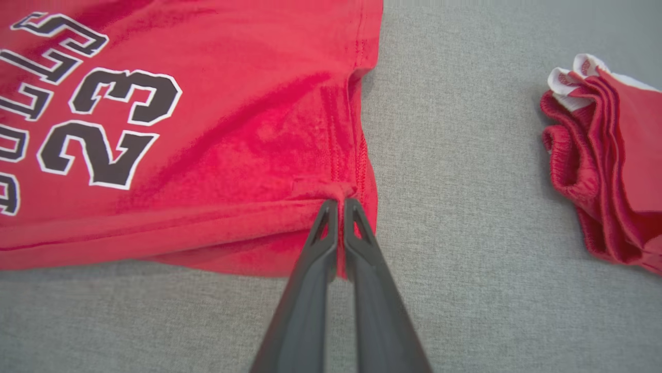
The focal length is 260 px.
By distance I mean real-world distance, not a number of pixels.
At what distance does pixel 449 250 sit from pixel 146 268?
0.195m

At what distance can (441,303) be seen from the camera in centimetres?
16.2

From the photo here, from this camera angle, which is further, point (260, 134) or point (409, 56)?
point (409, 56)

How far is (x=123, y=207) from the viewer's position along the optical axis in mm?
157

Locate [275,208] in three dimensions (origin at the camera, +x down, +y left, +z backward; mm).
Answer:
(13, 31, -144)

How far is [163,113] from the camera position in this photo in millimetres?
178

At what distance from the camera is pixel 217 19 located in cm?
21.0

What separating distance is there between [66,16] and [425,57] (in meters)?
0.292

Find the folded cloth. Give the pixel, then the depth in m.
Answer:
(605, 160), 0.162 m

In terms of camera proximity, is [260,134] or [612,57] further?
[612,57]

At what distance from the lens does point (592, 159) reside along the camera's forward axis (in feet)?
0.552

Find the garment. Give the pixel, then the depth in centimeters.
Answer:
(207, 129), 16.9 centimeters

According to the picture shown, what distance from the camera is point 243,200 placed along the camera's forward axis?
163 mm

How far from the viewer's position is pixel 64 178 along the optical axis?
16.0cm

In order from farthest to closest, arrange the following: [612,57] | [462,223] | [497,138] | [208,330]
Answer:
[612,57] → [497,138] → [462,223] → [208,330]

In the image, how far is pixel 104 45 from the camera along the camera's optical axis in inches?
7.70

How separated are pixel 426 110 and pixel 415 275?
0.418 ft

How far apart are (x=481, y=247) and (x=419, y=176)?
0.064 m

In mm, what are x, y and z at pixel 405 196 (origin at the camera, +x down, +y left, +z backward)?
(7, -53, -180)
